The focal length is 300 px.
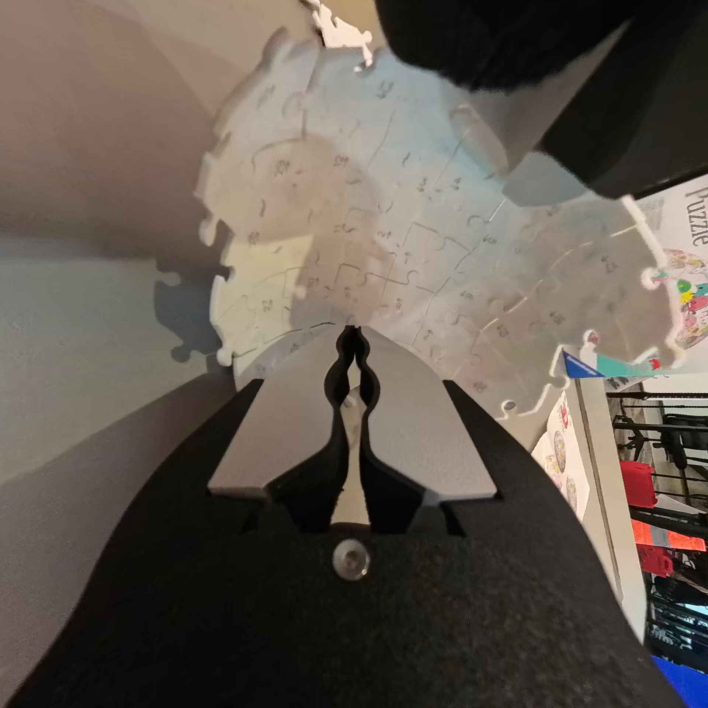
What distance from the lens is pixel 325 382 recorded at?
93 millimetres

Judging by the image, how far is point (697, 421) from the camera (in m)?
3.332

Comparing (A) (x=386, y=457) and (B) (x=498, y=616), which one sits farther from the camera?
(A) (x=386, y=457)

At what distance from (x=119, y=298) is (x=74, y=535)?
0.067 metres

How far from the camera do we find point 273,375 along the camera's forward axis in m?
0.095

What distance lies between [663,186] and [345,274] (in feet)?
1.389

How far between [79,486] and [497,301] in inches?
5.97

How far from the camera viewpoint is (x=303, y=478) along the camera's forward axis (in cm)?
6.6

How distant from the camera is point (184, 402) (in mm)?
101

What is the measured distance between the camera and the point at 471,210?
4.41 inches

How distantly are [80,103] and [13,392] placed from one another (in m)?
0.089

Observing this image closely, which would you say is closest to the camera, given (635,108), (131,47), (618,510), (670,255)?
(635,108)

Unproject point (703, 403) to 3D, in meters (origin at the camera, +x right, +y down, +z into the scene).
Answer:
(4.477, 0.631, 3.806)

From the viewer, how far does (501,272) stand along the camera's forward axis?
0.383 feet

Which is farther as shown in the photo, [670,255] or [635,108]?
[670,255]

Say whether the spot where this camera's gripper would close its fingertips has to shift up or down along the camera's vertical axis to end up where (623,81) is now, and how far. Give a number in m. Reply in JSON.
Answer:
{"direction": "up", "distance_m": 0.021}

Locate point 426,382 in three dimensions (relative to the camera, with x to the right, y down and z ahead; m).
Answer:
(0.023, 0.009, 0.094)

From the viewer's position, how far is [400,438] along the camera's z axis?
0.247 ft

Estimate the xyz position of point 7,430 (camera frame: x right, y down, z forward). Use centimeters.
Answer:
(-8.7, 1.9, 7.4)

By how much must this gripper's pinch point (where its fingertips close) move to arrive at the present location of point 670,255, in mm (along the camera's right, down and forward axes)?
(326, -91, 162)

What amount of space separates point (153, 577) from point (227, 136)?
84mm

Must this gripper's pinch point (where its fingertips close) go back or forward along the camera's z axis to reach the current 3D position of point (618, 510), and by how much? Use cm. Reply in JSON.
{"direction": "forward", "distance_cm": 34.7}

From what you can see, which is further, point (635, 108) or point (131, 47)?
point (131, 47)

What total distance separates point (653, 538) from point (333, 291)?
2104 mm

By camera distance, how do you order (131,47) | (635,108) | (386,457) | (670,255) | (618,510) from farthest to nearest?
(618,510)
(670,255)
(131,47)
(386,457)
(635,108)

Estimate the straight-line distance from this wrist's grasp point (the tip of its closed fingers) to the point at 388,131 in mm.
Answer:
79

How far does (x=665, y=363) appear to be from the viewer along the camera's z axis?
76mm
